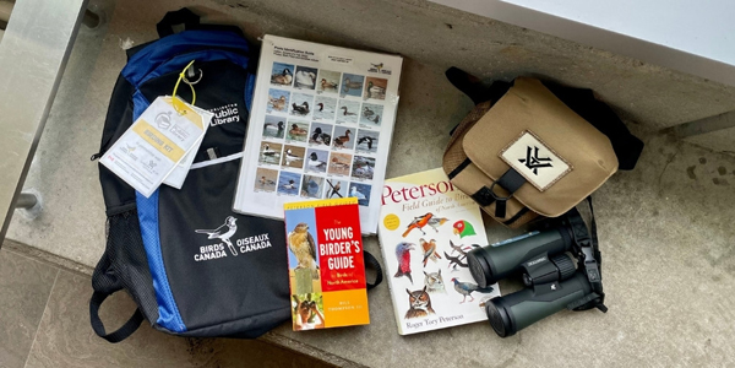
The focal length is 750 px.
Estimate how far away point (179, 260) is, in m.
0.986
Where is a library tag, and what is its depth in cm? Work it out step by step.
Location: (156, 144)
Edges: (120, 178), (192, 107)
Span in pixels = √((192 − 120)² + (178 − 107)²) = 101 px
True span ≈ 13.4 cm
Depth = focal length × true span ÷ span in pixels = 750 × 13.4 ÷ 101 = 99.5 cm
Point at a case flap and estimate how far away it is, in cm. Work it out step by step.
Location: (540, 149)
Edges: (484, 115), (602, 183)
Span in pixels = √((602 − 484)² + (183 − 115)²) = 136 px
True span ≈ 17.0 cm
Depth = focal length × true span ÷ span in pixels = 750 × 17.0 ÷ 136 = 93.8 cm
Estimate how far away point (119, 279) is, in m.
0.982
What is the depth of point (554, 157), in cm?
94.2
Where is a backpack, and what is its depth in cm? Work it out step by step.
Location: (197, 217)
Edges: (183, 9), (195, 335)
Span in pixels = √((195 − 183)² + (335 − 9)²) = 326 px
True span ≈ 43.0 cm
Depth = focal length × true span ÷ span in pixels = 750 × 43.0 ÷ 326 = 98.9 cm
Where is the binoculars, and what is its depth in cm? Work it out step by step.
Location: (540, 274)
Edges: (485, 306), (598, 253)
Span in pixels = √((598 − 485)² + (306 − 253)²) = 125 px
True span ≈ 16.0 cm
Depth = focal length × true span ÷ span in pixels = 750 × 16.0 ÷ 125 = 96.0 cm
